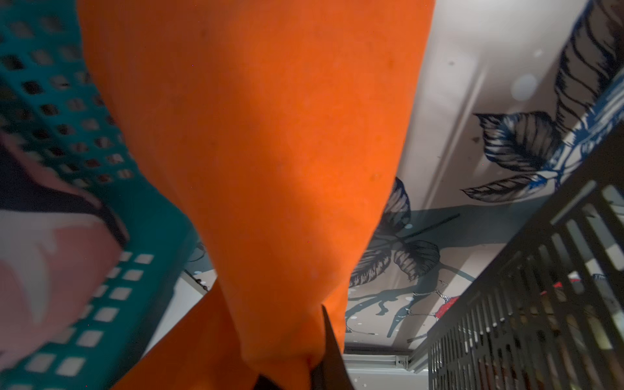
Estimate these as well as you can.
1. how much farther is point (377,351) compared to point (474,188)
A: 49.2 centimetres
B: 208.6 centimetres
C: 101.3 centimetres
A
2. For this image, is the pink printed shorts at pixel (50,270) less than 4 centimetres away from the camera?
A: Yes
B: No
B
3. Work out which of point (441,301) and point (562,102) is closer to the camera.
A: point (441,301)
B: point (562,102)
B
